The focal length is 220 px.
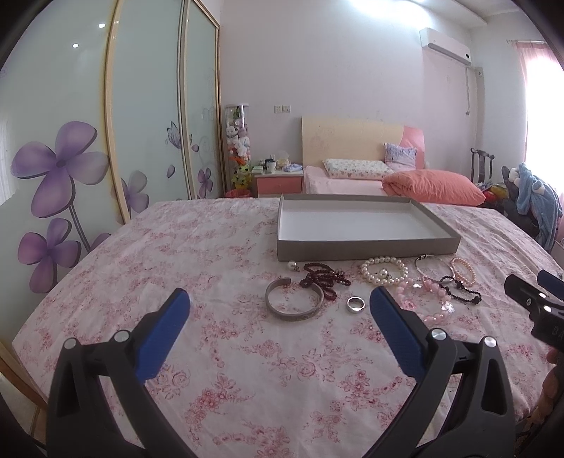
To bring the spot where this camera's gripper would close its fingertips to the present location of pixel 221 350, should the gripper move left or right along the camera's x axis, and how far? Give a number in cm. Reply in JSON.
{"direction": "left", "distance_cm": 5.7}

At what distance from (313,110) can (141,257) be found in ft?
7.389

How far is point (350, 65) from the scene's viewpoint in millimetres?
1773

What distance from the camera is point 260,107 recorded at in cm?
205.1

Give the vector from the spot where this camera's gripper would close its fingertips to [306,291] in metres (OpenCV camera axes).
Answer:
(0.030, 0.040, 0.124)

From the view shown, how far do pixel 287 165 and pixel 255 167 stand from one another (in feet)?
1.083

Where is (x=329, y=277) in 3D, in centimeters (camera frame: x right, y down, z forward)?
(6.1, 6.1, 27.0)

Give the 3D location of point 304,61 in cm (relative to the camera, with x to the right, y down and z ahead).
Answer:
(24.2, -180.3, 179.3)

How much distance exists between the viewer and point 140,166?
3.105 feet

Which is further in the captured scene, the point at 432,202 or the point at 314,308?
the point at 432,202

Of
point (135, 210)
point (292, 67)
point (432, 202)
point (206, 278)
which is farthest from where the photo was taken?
point (292, 67)

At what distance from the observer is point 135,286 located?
250mm

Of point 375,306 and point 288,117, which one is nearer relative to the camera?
point 375,306

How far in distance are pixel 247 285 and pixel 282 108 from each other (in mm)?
2247

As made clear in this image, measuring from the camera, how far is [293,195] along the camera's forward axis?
47.8 centimetres

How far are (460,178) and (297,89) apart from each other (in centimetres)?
178.1

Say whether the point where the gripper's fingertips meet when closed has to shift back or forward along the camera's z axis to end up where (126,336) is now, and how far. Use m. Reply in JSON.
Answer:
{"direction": "back", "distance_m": 0.072}

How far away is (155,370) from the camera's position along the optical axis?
6.0 centimetres

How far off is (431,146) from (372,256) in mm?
2738

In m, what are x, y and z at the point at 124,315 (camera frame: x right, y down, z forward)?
(-0.196, 0.106, 0.202)

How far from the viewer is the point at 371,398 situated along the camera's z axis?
126 mm

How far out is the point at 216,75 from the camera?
181.6 centimetres

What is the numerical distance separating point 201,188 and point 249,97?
3.740 ft

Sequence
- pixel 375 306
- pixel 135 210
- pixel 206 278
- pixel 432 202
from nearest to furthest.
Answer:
pixel 375 306
pixel 206 278
pixel 135 210
pixel 432 202

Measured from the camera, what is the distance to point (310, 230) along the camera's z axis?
0.391 m

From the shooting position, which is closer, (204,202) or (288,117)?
(204,202)

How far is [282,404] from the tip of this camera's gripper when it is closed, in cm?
10.4
